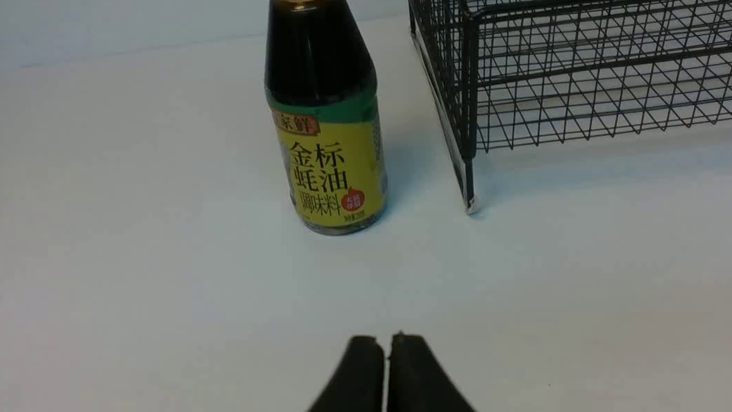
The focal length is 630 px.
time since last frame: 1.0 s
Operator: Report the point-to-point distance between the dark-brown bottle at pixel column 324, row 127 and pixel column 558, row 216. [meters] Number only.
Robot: 0.142
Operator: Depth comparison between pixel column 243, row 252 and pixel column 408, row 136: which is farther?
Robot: pixel column 408, row 136
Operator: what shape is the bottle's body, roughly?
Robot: roughly cylindrical
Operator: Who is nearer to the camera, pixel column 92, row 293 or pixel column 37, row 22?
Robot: pixel column 92, row 293
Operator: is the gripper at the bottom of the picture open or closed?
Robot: closed, or very nearly
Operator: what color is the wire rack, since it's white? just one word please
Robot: black
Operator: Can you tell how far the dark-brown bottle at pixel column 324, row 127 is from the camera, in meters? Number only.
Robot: 0.307
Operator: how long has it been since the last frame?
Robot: 1.0 s
